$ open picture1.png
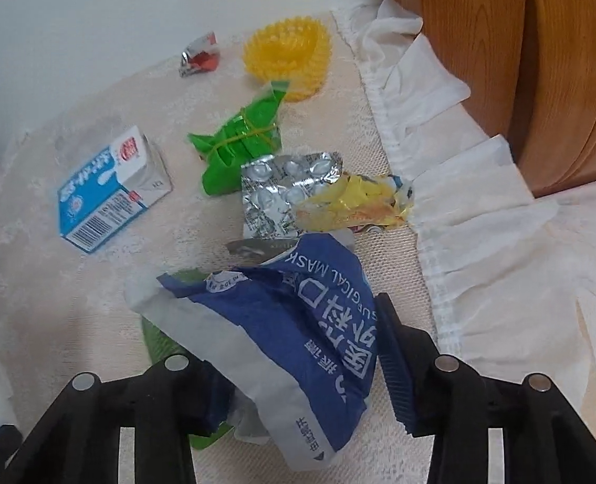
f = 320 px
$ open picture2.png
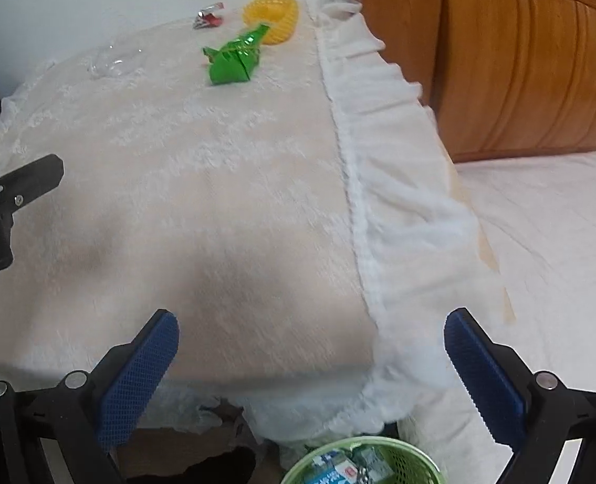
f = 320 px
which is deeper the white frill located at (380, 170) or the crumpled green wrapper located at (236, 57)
the crumpled green wrapper

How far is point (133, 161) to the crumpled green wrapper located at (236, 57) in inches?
6.6 in

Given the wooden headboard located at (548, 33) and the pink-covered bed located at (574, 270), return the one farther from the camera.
the pink-covered bed

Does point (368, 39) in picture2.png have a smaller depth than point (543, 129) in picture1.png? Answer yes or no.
no

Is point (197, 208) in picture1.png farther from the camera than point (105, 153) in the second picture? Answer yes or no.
no

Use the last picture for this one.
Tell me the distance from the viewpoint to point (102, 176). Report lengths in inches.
11.8 in

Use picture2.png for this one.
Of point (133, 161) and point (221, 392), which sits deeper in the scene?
point (133, 161)

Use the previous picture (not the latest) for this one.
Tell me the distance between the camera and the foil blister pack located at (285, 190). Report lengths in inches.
8.6 in

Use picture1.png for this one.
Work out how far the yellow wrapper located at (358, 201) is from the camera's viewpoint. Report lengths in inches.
6.6 in

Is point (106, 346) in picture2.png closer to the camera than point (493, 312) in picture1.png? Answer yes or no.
no

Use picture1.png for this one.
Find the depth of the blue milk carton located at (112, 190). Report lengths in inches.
8.8 in

